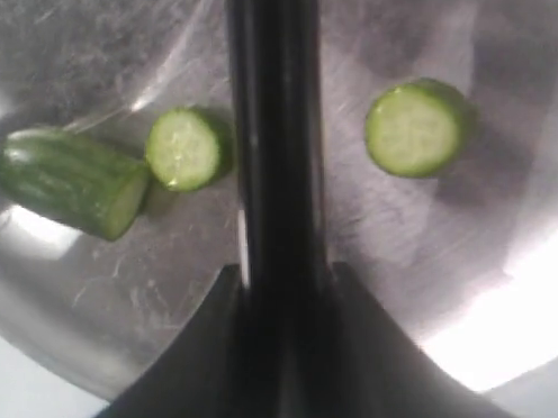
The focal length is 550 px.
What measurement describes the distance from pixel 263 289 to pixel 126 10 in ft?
0.332

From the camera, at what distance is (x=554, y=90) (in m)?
0.138

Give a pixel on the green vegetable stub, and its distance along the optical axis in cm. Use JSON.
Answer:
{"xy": [74, 179], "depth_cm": 15.4}

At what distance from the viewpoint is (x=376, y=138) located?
129 mm

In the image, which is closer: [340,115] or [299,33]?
[299,33]

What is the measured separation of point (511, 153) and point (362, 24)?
0.169 ft

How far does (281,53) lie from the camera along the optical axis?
0.096 m

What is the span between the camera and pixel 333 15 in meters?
0.148

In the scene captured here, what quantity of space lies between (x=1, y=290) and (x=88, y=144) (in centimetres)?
7.4

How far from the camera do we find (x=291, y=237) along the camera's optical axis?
101 millimetres

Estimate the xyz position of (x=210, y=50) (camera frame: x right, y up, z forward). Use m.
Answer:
(-0.019, 0.045, 0.156)

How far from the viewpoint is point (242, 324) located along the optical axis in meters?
0.097

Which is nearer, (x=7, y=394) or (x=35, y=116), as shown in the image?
(x=35, y=116)

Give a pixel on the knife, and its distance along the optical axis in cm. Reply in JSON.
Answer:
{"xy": [273, 109], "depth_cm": 9.7}

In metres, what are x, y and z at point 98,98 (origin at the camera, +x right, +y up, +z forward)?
(-0.055, 0.034, 0.168)

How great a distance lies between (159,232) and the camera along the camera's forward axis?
17.2 centimetres

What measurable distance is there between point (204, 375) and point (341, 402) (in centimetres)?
2.0

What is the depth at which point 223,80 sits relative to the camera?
0.511 feet

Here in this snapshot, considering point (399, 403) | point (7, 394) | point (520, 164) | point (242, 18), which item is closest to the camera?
point (399, 403)
